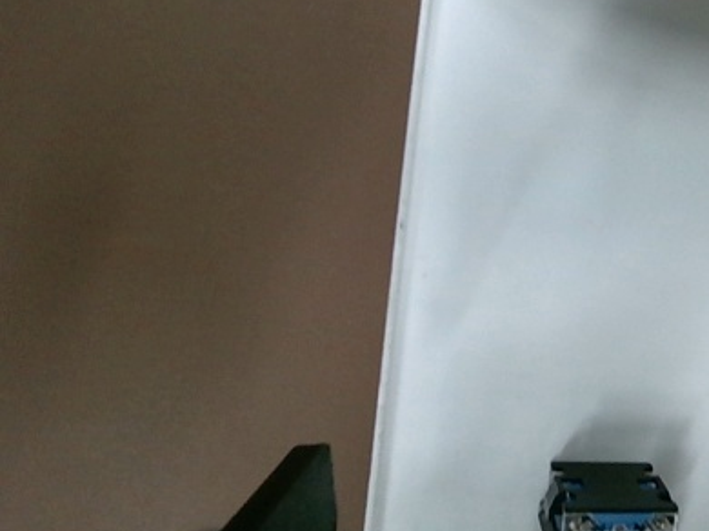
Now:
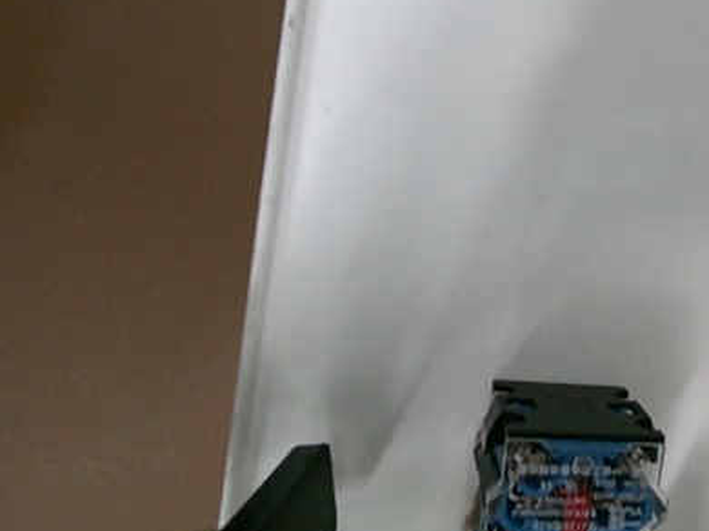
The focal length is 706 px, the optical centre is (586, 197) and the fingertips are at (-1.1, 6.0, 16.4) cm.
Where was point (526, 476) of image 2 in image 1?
out of view
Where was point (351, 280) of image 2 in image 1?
[446, 395]
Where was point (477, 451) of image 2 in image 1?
[541, 516]
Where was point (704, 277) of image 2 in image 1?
[707, 380]
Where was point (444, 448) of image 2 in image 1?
[516, 514]
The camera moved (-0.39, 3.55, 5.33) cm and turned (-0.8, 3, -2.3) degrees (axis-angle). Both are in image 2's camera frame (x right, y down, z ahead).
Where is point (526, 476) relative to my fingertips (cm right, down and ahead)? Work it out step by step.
Same point in image 1: out of view, so can't triangulate
Depth by eye: about 13.8 cm
Right of the camera = (x - centre x) * depth / focal length = (526 - 586) * 13.8 / 706 = -1.2 cm
Down from the camera = (y - centre y) * depth / focal length = (476 - 197) * 13.8 / 706 = 5.5 cm
From the fingertips = (right, down, depth) - fingertips = (-1.2, 5.5, 13.8) - (-1.1, 6.0, 16.4) = (-0.1, -0.5, -2.6) cm
If I closed now, would that point be between the fingertips? maybe
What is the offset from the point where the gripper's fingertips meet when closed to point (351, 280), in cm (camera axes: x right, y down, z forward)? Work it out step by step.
Same point in image 1: (446, 395)
Lens distortion: small
Corrected for the turn = (446, 395) rotated by (0.8, -3, 2.3) degrees = (400, 380)
Parallax in y = 380 - 280 = 100 px
Pixels from centre = 380 - 197 = 183 px
Depth = (focal length * move down - pixels from centre * move ahead) / parallax = (706 * 3.55 - 183 * 5.33) / 100 = (2506.3 - 975.39) / 100 = 1530.91 / 100 = 15.3 cm
Right of the camera = (x - centre x) * depth / focal length = (351 - 586) * 15.3 / 706 = -5.1 cm
Down from the camera = (y - centre y) * depth / focal length = (280 - 197) * 15.3 / 706 = 1.8 cm
From the fingertips = (right, down, depth) - fingertips = (-5.1, 1.8, 15.3) - (-1.1, 6.0, 16.4) = (-4.0, -4.2, -1.1) cm
If I closed now, would that point be between the fingertips? no
